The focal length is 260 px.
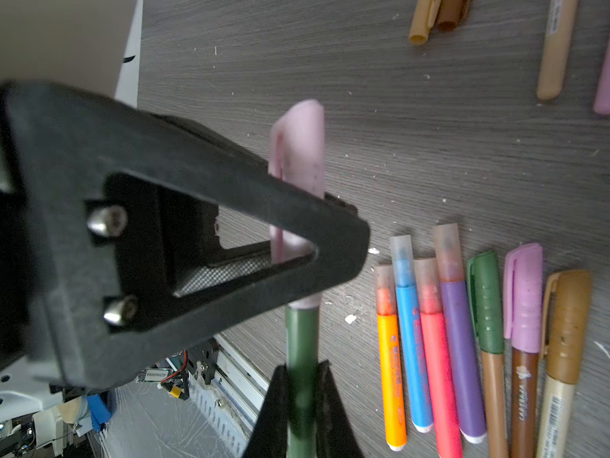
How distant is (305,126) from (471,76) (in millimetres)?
159

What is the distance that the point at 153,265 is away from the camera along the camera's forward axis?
70 millimetres

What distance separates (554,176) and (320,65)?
0.632 feet

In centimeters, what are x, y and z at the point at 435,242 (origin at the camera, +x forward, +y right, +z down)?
(17.5, 8.9, 0.9)

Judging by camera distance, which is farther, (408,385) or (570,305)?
(408,385)

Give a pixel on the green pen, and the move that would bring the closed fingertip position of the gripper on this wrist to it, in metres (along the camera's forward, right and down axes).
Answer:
[301,333], offset (-0.016, 0.001, -0.021)

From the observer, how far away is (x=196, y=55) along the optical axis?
357 mm

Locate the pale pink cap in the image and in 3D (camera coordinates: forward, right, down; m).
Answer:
(300, 138), at (0.073, -0.002, -0.024)

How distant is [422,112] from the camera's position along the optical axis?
0.611 ft

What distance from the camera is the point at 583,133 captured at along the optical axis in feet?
0.456

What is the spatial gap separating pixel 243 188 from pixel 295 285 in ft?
0.093

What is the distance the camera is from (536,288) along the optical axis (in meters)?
0.143

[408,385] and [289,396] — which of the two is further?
[408,385]

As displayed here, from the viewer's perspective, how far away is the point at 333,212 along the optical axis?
66 millimetres

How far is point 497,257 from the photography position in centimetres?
15.7

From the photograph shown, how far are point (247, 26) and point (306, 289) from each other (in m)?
0.327

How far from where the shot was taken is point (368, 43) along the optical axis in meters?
0.209

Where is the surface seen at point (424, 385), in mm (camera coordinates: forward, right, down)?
(181, 85, 104)

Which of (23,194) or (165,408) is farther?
(165,408)
